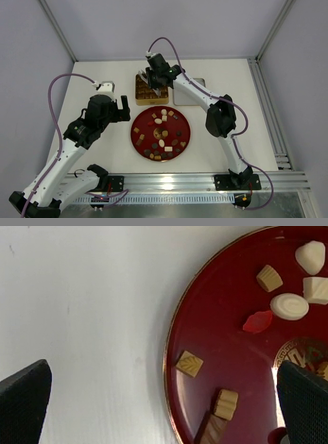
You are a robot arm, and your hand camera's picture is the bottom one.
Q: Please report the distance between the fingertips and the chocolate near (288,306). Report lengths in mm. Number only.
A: 258
